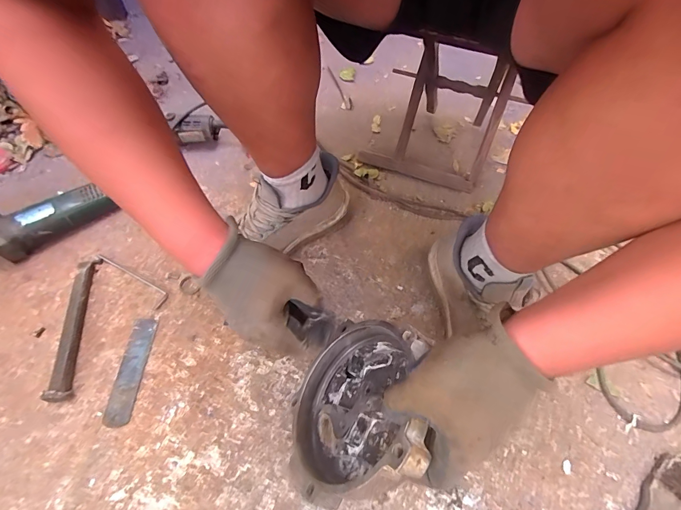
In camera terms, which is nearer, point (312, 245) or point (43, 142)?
point (312, 245)

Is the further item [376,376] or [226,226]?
[376,376]

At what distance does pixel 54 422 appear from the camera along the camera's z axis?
1.619 feet

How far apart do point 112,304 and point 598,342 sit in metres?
0.66

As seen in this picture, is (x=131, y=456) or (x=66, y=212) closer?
(x=131, y=456)

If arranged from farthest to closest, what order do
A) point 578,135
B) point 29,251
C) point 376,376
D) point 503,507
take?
point 29,251, point 503,507, point 376,376, point 578,135

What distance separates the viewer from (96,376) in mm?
525

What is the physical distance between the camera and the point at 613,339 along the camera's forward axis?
0.769 feet

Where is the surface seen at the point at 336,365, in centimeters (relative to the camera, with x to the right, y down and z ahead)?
(-0.4, 13.3, 41.9)

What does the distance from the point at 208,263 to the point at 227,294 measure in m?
0.03

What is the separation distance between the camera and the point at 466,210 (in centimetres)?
71.1

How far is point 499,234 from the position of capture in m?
0.40

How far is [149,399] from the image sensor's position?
0.51 meters

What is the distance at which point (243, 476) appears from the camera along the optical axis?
1.515 ft

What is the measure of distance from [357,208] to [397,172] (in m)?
0.14

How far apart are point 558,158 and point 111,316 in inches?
25.72

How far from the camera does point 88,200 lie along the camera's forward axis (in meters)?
0.66

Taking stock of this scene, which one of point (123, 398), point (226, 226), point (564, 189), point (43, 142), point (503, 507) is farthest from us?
point (43, 142)

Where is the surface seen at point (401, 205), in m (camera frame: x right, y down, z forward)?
(0.125, -0.100, 0.710)

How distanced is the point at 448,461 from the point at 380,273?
0.39 meters

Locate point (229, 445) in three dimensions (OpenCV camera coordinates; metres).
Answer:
(-0.152, 0.262, 0.480)

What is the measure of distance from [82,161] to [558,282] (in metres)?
0.69

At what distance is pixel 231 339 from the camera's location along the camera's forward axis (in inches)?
21.92
